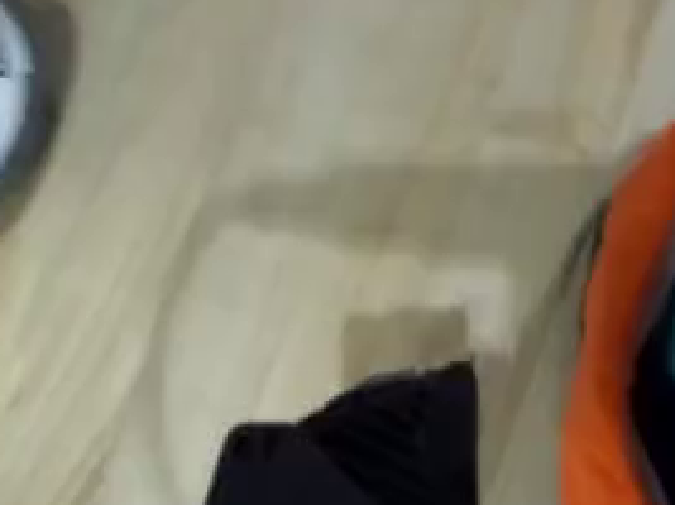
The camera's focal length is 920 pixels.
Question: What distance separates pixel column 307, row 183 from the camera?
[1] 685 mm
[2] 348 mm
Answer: 2

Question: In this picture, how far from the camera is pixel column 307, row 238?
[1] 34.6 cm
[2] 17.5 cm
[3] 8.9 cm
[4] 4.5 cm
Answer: 1

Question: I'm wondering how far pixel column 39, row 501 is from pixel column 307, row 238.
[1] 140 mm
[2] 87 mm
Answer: 1

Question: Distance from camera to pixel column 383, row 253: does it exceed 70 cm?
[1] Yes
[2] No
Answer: 2

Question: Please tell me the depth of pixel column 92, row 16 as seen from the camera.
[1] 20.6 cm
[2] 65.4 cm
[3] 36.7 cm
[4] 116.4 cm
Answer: 3

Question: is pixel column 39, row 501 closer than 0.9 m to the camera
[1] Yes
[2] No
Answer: 1

